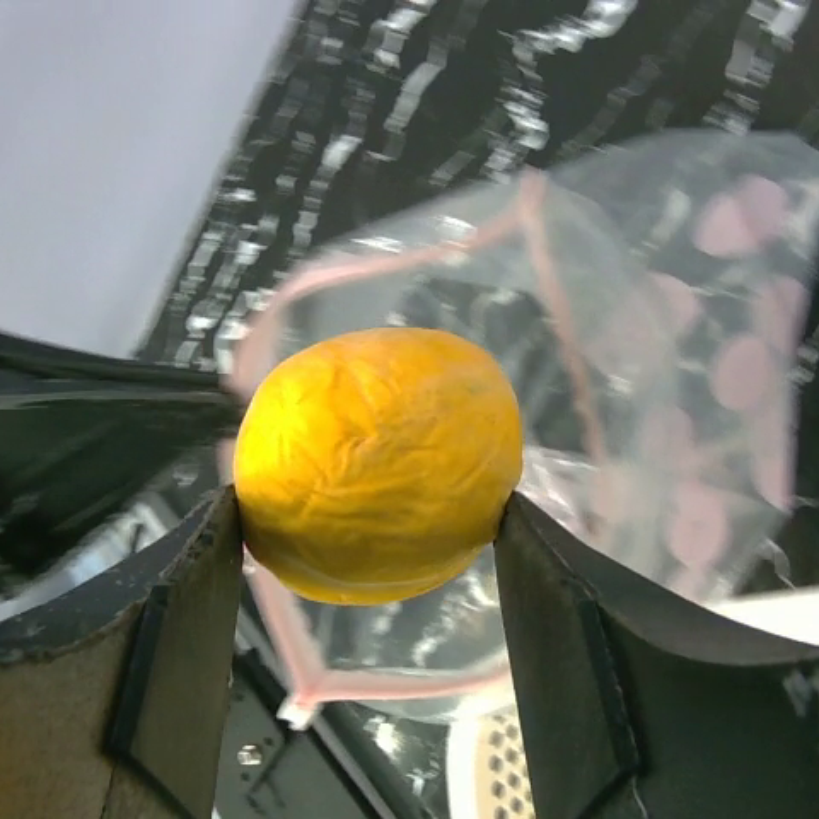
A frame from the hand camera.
Please check if the round orange fake fruit's width goes beyond 1in. (Y/N)
Y

depth of the round orange fake fruit
Its depth is about 5in.

